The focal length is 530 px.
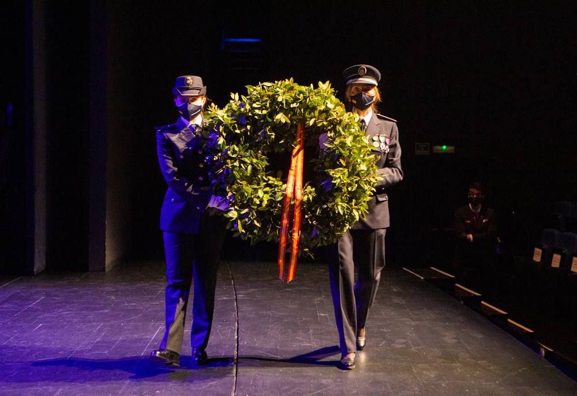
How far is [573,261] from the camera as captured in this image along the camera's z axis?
4.71 metres

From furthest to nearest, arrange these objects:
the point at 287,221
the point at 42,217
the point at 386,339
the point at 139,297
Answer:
1. the point at 42,217
2. the point at 139,297
3. the point at 386,339
4. the point at 287,221

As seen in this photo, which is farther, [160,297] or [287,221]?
[160,297]

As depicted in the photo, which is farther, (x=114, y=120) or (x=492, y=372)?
(x=114, y=120)

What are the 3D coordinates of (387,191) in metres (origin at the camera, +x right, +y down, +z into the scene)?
(1.32, -0.08, 7.09)

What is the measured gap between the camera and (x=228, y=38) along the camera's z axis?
7.20 metres

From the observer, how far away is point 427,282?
17.5 ft

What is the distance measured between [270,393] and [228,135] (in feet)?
4.16

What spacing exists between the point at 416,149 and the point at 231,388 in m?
5.10

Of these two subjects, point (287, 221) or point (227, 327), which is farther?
point (227, 327)

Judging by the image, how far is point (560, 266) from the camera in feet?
16.8

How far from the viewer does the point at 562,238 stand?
5.55 metres

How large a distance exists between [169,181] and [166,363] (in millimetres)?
968

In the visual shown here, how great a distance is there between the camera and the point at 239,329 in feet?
11.8

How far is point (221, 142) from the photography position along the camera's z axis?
2.57 metres

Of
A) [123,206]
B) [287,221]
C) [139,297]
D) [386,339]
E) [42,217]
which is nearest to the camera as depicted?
[287,221]

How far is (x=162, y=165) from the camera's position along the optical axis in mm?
2822

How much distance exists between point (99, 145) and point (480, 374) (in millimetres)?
4353

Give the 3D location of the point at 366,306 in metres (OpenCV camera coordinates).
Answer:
(0.47, 0.66, 3.25)

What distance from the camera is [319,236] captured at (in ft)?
8.57

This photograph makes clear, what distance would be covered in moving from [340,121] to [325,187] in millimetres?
328

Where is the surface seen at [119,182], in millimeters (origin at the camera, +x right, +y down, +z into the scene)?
(-2011, -182, 6320)

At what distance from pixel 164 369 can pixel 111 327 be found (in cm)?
93
